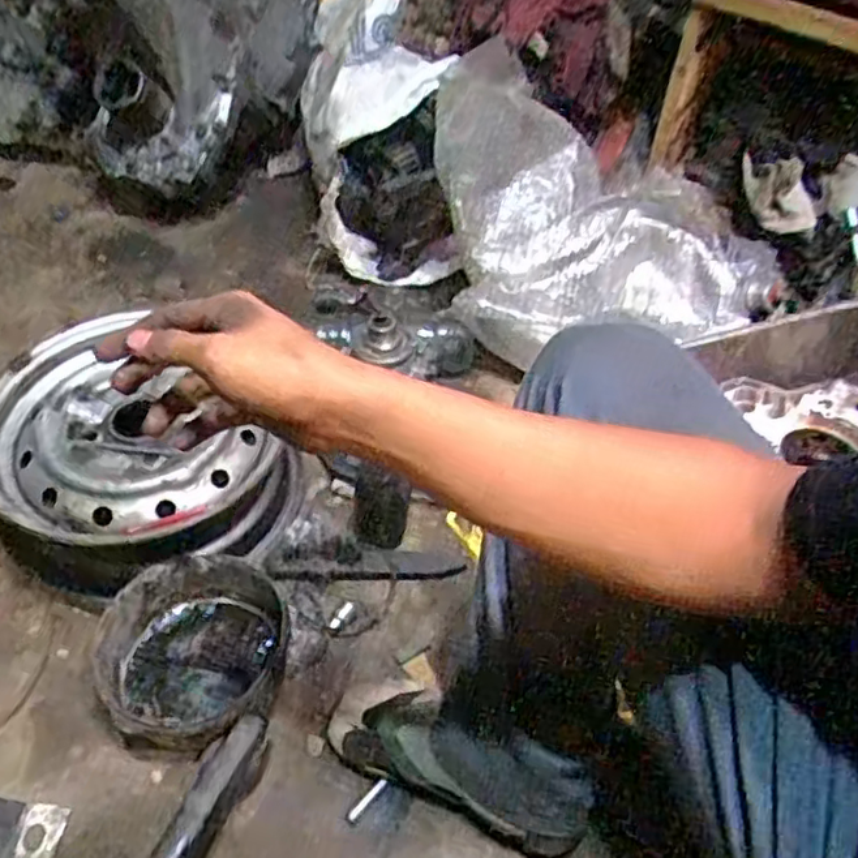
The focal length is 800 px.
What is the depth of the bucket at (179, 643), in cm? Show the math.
Edge pixels: (92, 655), (287, 655)
Physical size ~ 21.0 cm
Size in pixels = 287 - 92 = 195 px
Depth = focal length * physical size / size in pixels = 800 * 21.0 / 195 = 86.2 cm
